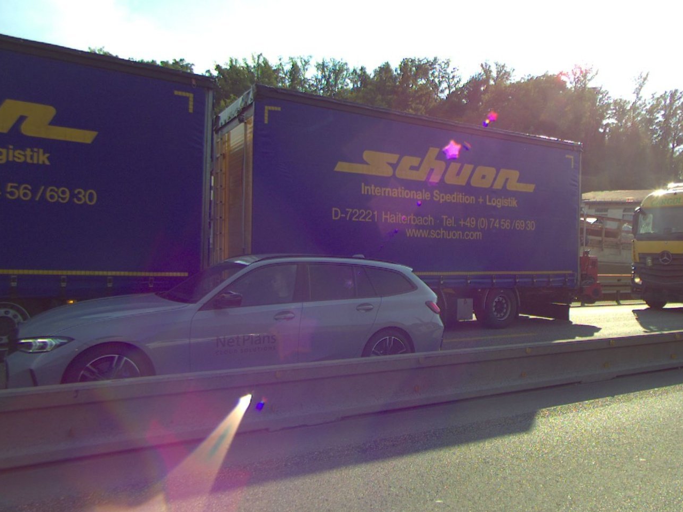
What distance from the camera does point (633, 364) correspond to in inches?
268

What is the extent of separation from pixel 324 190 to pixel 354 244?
1034 millimetres

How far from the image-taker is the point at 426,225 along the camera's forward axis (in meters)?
9.92

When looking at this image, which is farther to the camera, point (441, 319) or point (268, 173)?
point (268, 173)

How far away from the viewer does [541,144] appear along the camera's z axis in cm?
1138

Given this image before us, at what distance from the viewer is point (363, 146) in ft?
30.3

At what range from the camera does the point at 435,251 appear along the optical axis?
1003 centimetres

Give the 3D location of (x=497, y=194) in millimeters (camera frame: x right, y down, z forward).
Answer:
(3233, -1219, 10768)

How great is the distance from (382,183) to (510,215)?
327 cm

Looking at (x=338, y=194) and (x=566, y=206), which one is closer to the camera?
(x=338, y=194)

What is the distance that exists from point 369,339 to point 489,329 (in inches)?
198

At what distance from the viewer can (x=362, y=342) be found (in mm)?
5765

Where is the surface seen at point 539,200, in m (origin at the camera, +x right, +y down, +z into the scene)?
(4.37, -1.19, 11.37)

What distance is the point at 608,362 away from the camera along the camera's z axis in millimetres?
6632

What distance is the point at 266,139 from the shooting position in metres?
8.43

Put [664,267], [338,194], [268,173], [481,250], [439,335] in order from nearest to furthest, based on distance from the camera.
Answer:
[439,335] < [268,173] < [338,194] < [481,250] < [664,267]

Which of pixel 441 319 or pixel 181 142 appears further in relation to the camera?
pixel 181 142

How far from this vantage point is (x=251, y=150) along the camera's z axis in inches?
326

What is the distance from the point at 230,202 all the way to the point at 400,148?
10.6ft

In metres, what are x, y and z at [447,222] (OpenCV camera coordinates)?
(2.06, -0.62, 10.15)

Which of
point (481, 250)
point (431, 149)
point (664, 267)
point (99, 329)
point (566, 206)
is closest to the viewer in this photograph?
point (99, 329)

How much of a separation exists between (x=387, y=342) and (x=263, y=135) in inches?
160

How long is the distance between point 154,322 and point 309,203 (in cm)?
441
